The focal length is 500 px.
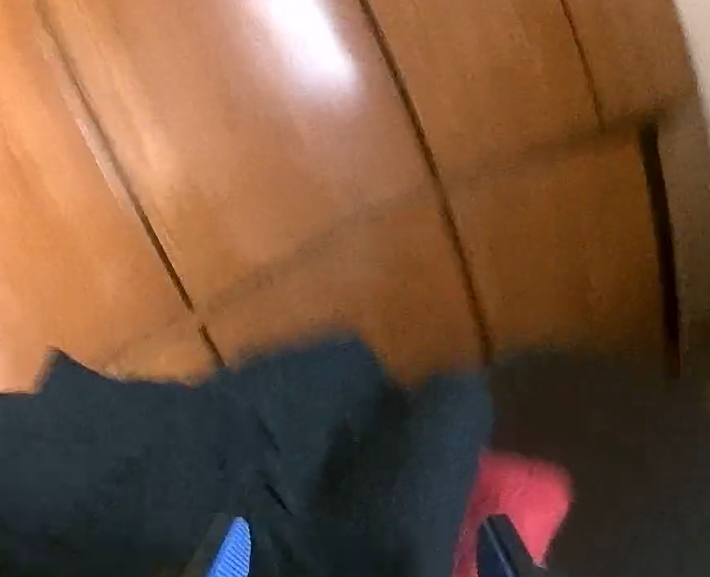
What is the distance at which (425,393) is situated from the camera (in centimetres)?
20.2

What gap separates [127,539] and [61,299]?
1.841 ft

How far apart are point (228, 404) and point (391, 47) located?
62.3 centimetres

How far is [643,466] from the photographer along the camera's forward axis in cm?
34.5

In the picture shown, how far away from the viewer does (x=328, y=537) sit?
0.155 meters

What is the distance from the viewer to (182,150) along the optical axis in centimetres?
61.4

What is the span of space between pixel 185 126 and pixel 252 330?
30.1cm

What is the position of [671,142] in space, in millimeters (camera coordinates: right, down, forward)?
(628, -329, 836)

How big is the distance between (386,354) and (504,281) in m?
0.223

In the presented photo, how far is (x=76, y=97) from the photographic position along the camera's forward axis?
551mm

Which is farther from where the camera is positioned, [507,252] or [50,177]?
[507,252]

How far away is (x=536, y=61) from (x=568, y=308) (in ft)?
1.418

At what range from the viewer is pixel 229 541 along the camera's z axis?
0.098 meters

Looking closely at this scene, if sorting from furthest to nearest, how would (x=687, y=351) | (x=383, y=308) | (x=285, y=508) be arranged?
1. (x=687, y=351)
2. (x=383, y=308)
3. (x=285, y=508)

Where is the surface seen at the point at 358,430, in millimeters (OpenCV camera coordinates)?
(1, 57, 195)

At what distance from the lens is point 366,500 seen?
0.164 m

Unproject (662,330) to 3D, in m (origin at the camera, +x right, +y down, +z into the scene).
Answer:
(0.642, 0.060, 0.900)

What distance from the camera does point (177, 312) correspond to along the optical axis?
655 millimetres

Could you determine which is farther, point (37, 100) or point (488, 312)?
point (488, 312)

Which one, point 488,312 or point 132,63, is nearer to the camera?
point 132,63

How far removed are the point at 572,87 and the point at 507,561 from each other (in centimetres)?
86.7

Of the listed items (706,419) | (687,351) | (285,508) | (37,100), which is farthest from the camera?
(687,351)

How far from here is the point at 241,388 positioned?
0.204 meters
